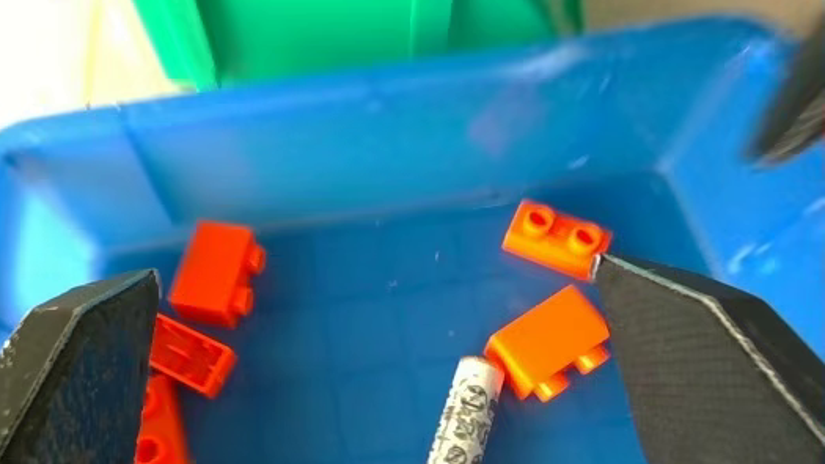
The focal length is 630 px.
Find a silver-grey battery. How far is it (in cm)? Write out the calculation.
Position in the image: (453, 463)
Opposite edges: (435, 433), (485, 449)
Size in pixels = √((485 − 435)² + (449 − 433)²) = 52 px
True size ≈ 1.4 cm
Distance = focal length × true size ÷ size in pixels = 630 × 1.4 ÷ 52 = 17.0 cm
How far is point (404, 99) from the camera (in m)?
0.184
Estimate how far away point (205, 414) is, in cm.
19.3
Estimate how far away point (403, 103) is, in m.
0.185
